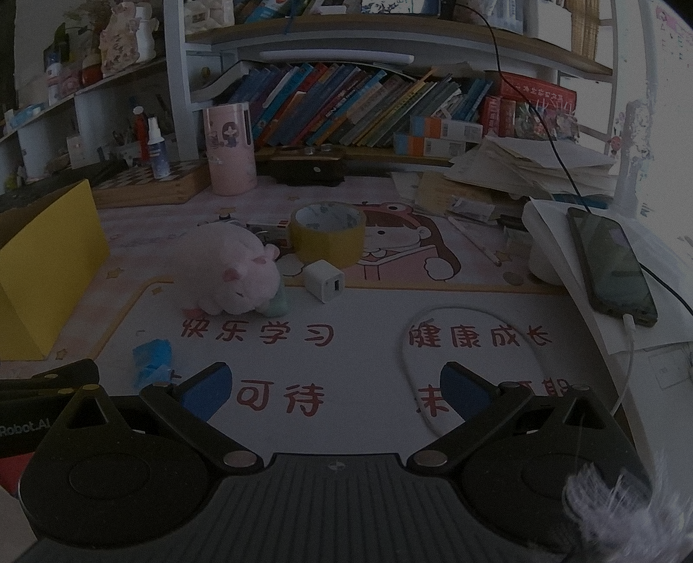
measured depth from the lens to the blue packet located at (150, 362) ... 20.5 centimeters.
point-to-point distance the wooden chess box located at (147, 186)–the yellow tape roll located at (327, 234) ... 40.7 centimeters.
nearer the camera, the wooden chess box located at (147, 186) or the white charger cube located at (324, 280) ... The white charger cube.
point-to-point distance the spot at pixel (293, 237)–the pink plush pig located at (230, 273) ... 13.7 centimeters.
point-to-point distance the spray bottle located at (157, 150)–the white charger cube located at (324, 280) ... 44.0 centimeters.
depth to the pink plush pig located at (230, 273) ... 22.6 centimeters.
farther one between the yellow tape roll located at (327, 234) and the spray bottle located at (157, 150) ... The spray bottle.
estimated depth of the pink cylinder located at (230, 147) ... 48.5 centimeters.
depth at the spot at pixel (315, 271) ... 28.9 centimeters.
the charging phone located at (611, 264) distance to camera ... 21.4 centimeters.
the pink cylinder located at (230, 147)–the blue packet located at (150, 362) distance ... 40.3 centimeters.
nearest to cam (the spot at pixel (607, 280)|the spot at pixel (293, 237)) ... The spot at pixel (607, 280).
